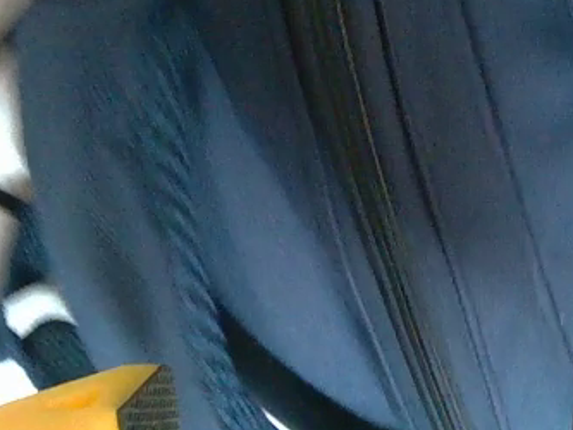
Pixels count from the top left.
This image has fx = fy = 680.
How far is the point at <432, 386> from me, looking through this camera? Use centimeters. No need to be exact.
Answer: 14 cm
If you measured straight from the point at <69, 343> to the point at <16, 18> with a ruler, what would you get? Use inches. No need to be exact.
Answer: 3 in
